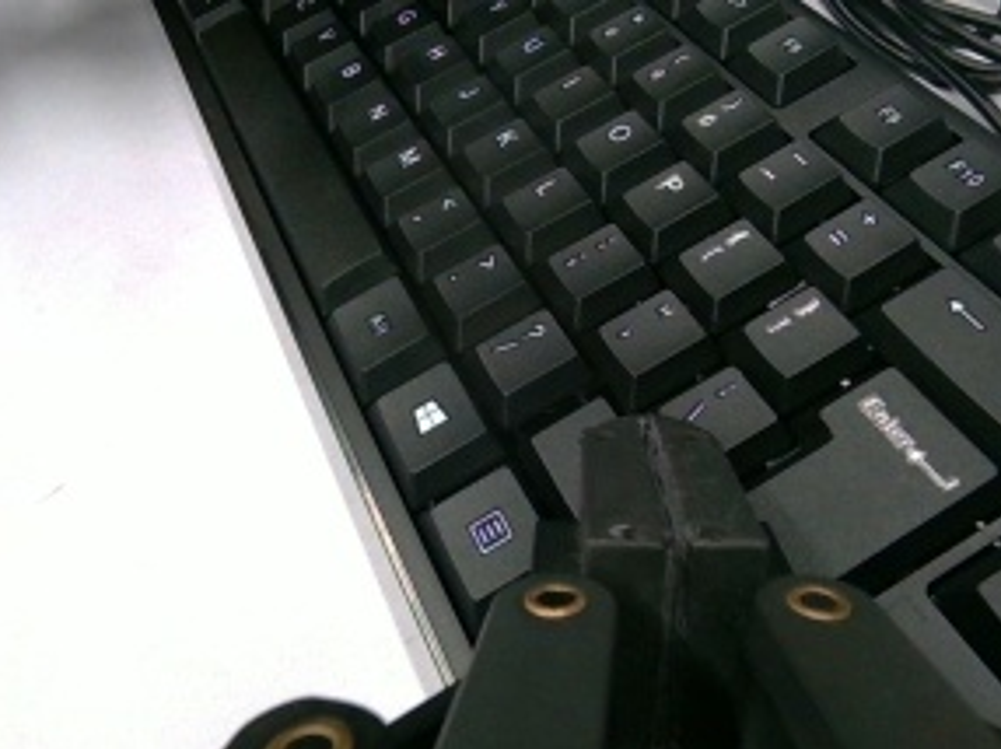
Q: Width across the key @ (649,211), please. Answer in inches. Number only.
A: 0.7
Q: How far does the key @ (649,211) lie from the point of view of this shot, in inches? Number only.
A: 5.5
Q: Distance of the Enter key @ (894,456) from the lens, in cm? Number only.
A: 10.7
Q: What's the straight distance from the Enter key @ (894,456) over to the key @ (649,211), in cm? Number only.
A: 6.2
